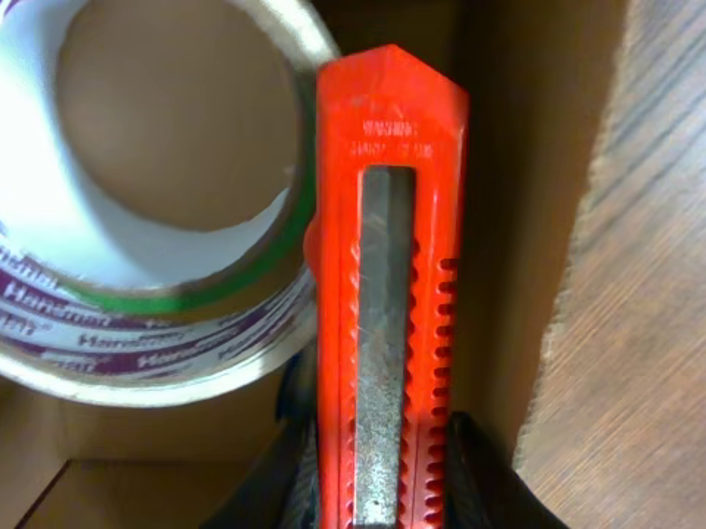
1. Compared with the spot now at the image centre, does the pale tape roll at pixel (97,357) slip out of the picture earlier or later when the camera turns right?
earlier
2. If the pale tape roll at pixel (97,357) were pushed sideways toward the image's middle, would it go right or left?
right
